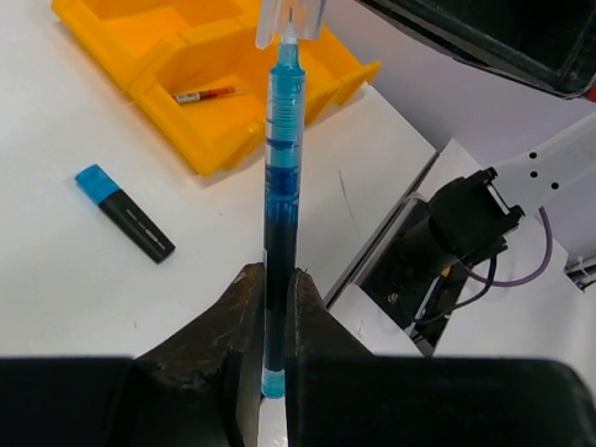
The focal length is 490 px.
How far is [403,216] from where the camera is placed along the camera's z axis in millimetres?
621

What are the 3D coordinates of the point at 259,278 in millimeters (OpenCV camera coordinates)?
(-10, 15, 129)

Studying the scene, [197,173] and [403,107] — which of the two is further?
[403,107]

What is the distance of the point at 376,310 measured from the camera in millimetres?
522

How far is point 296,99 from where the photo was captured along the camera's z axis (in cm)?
12.0

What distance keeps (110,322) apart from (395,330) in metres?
0.29

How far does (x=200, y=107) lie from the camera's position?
0.55 meters

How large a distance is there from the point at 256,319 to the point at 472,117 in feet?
2.44

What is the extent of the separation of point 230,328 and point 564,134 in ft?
1.51

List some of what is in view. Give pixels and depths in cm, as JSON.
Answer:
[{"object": "blue pen", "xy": [281, 160], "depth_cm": 12.6}]

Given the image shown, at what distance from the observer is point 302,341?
3.44 inches

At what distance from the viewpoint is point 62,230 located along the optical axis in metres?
0.40

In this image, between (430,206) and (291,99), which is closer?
(291,99)

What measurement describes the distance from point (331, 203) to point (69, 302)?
12.32 inches

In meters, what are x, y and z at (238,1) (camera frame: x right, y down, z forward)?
(-0.069, -0.257, 0.560)

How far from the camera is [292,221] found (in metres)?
0.14

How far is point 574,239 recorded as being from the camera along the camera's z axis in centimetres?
78.7

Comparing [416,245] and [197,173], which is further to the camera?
[416,245]
